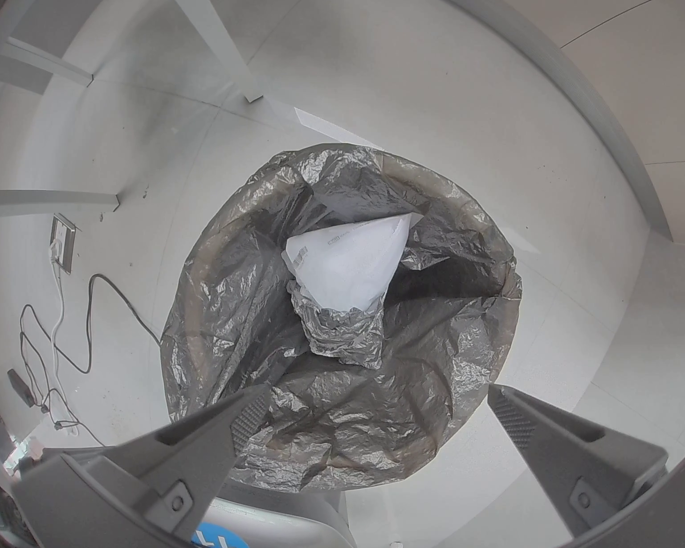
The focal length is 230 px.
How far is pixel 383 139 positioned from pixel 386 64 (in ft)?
0.493

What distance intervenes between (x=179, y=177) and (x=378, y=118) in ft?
1.143

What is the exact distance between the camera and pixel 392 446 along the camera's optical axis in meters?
0.146

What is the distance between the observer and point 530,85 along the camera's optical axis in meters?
0.311

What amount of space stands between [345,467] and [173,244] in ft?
1.355

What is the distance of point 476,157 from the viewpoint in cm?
34.5

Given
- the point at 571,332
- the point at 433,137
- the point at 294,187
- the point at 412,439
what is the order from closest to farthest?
the point at 294,187
the point at 412,439
the point at 433,137
the point at 571,332

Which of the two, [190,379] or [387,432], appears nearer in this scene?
[190,379]

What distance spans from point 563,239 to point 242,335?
625 mm

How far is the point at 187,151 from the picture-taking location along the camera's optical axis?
331mm

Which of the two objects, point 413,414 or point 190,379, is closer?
point 190,379

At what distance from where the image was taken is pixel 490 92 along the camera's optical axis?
319 millimetres

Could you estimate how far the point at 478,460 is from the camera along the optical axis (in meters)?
0.463

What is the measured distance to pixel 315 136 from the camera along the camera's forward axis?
333 mm

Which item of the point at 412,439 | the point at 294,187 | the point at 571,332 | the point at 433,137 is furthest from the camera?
the point at 571,332

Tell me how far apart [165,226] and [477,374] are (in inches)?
19.09

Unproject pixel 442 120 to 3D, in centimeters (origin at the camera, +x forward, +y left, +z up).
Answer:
(33.1, -16.6, 27.1)

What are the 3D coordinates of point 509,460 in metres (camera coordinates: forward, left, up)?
(0.478, -0.504, -0.593)

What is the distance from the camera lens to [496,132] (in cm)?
33.5

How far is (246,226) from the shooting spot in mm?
122

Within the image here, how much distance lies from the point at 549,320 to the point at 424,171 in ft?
1.856

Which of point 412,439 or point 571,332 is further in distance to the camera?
point 571,332

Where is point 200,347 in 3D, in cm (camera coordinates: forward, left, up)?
(12.4, 8.5, -4.3)
